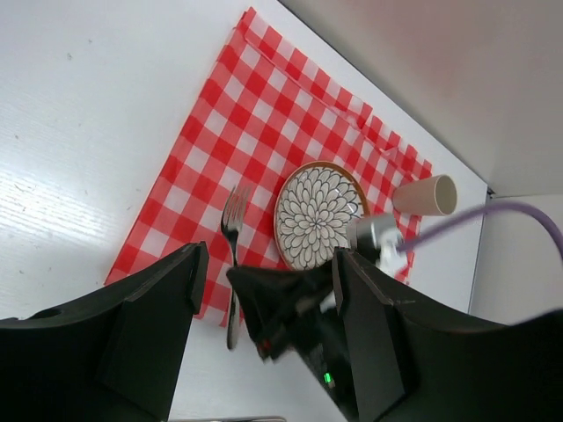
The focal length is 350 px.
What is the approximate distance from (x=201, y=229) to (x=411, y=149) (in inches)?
19.71

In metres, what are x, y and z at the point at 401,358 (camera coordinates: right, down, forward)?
(0.025, 0.030, 0.072)

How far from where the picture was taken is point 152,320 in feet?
0.323

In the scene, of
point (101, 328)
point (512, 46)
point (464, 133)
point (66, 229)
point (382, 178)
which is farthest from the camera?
point (464, 133)

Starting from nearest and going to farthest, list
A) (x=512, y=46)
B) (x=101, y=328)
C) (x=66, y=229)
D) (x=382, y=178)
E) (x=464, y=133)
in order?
(x=101, y=328), (x=66, y=229), (x=512, y=46), (x=382, y=178), (x=464, y=133)

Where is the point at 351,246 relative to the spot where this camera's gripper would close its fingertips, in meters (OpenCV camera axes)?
(0.056, 0.007, 0.099)

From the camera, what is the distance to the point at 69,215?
40.2 centimetres

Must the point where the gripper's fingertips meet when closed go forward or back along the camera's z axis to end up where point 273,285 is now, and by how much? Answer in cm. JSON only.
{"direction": "forward", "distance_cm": 15.6}

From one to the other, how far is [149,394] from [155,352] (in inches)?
0.44

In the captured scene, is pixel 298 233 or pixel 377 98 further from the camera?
pixel 377 98

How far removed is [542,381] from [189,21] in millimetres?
569

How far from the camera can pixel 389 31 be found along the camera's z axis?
1.901ft

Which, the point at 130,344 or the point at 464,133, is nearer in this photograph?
the point at 130,344

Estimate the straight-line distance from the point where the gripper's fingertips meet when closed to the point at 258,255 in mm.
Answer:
384

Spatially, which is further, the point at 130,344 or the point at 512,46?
the point at 512,46

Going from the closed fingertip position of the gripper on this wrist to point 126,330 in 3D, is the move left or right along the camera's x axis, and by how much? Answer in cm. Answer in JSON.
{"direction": "left", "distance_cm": 3.1}

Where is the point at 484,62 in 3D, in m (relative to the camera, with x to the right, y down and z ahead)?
(0.340, -0.254, 0.572)

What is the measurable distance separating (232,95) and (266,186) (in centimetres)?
14.8

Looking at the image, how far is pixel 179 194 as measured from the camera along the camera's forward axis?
469mm

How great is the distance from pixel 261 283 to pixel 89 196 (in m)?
0.250

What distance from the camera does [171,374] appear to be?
115 millimetres

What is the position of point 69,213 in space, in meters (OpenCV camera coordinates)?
(-0.249, -0.001, 0.402)

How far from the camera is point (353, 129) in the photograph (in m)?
0.646

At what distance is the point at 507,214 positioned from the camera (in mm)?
937

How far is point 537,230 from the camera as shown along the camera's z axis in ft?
2.820

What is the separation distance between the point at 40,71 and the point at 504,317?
1002 mm

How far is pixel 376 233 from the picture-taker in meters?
0.239
